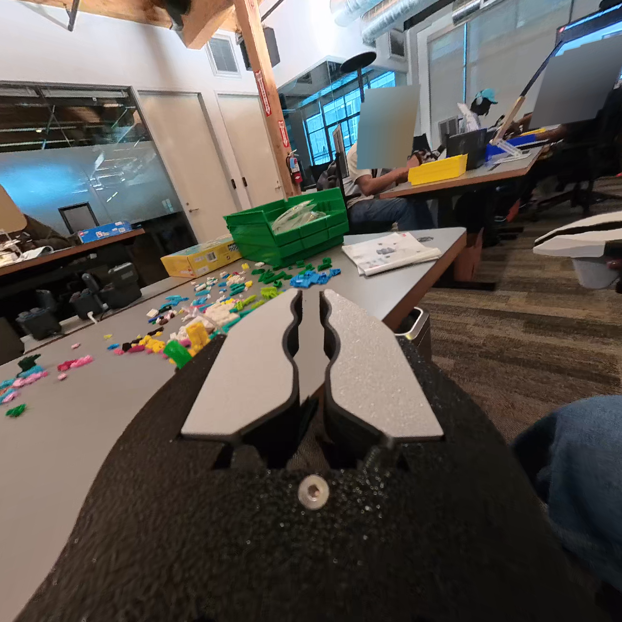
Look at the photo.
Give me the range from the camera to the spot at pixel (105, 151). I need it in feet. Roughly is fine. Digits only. 11
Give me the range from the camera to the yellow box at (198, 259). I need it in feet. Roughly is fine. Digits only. 2
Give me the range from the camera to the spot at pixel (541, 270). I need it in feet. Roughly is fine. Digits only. 6
